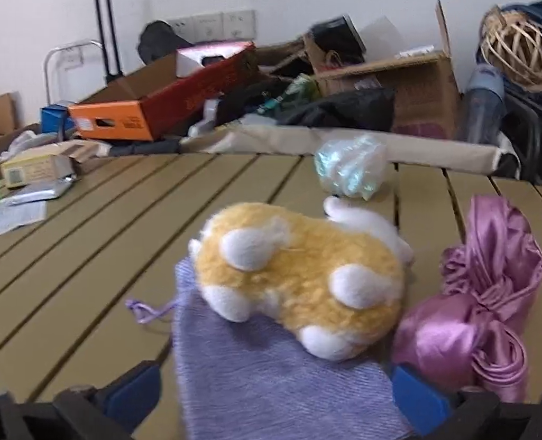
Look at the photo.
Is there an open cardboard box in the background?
Yes, there is.
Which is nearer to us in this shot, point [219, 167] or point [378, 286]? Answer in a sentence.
It's point [378, 286].
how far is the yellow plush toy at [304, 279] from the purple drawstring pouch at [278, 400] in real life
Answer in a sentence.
It comes to 5.7 centimetres.
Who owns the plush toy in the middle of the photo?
I can't tell from the photo who owns the plush toy.
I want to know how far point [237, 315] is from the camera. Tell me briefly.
Looks like 18.3 centimetres.
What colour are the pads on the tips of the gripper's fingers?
Blue
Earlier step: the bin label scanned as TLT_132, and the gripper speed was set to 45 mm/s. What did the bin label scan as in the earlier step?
The bin label scanned as TLT_132.
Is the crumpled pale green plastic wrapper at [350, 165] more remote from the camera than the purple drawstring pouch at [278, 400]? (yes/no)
yes
